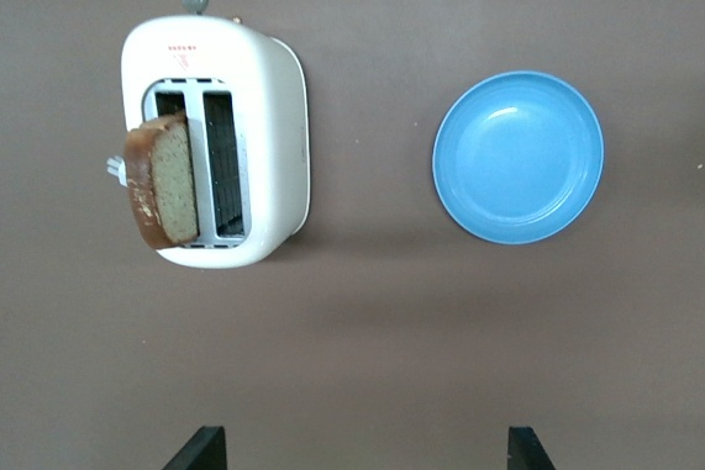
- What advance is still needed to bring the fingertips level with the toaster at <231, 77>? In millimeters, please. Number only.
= 255
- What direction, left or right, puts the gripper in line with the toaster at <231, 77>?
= left
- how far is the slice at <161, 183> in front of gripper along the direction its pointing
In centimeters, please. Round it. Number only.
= 22
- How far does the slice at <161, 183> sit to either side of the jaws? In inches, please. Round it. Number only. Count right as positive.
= -7
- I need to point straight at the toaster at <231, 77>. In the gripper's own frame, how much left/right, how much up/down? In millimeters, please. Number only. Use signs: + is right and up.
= (-132, 191)
